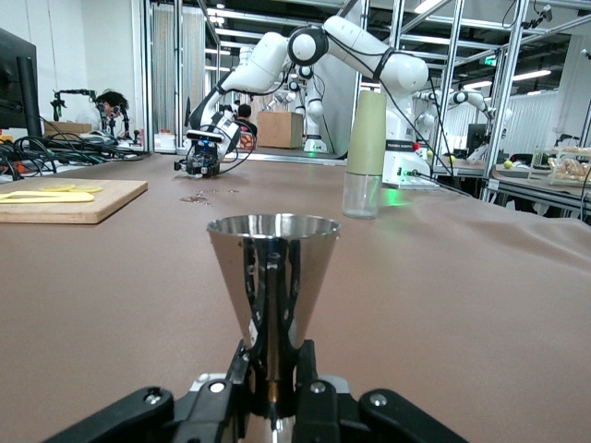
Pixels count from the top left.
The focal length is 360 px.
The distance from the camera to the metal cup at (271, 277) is 4 in.
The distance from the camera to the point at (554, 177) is 69 in.
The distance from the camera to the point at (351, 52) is 41 in.
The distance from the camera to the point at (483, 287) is 15 in.
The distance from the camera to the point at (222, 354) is 10 in.
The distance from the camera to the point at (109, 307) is 11 in.
